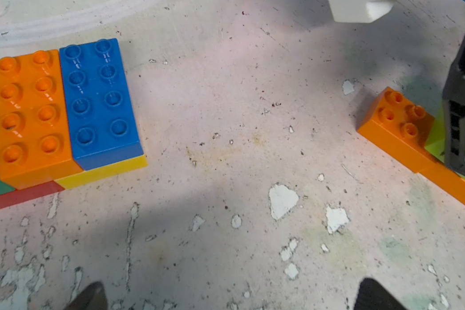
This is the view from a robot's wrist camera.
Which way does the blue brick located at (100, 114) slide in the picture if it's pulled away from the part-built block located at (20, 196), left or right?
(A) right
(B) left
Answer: (A)
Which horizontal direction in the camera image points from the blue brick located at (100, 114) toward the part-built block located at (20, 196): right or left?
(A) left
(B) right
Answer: (A)
